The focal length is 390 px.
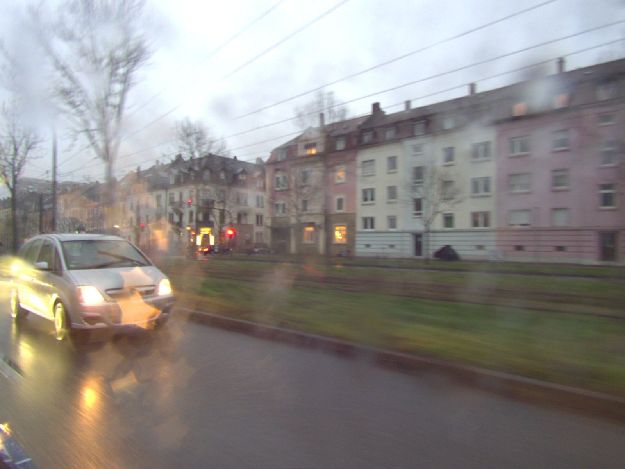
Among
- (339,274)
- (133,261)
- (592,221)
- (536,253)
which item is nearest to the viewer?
(133,261)

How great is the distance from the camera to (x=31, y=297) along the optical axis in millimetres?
6560

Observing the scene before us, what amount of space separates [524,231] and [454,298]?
1127 inches

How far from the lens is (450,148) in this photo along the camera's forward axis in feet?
124

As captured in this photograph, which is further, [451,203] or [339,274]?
[451,203]

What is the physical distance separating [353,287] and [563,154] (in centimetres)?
2895

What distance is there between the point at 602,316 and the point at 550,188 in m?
30.0

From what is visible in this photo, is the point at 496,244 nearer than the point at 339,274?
No

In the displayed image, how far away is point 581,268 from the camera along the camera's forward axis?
2544 centimetres

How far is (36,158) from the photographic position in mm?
19343

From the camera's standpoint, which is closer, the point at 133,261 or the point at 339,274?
the point at 133,261

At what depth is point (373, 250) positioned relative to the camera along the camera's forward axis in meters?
43.0

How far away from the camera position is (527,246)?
3336 centimetres

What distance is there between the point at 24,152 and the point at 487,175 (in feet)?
113

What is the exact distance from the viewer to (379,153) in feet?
140

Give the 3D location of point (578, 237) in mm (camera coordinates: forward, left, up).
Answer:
(31132, -20743, -249)

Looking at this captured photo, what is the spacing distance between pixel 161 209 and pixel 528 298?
7189 cm

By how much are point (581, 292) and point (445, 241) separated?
28084mm

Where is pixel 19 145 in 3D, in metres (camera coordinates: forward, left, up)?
(20.33, 15.68, 4.60)

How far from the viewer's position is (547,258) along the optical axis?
106ft

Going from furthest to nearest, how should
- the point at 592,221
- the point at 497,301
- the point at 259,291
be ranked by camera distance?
the point at 592,221 → the point at 259,291 → the point at 497,301

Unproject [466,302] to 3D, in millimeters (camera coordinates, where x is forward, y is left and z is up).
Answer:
(8296, -3233, -1386)

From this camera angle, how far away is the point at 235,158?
31.4 m
